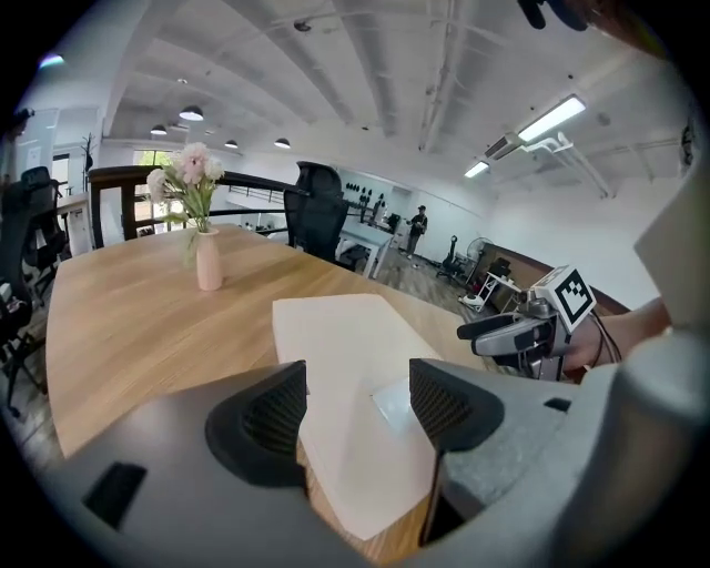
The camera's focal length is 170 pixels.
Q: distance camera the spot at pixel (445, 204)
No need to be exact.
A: 4.6 m.
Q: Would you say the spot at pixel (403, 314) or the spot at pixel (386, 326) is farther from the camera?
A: The spot at pixel (403, 314).
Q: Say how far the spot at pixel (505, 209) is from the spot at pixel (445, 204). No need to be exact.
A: 1.8 m.
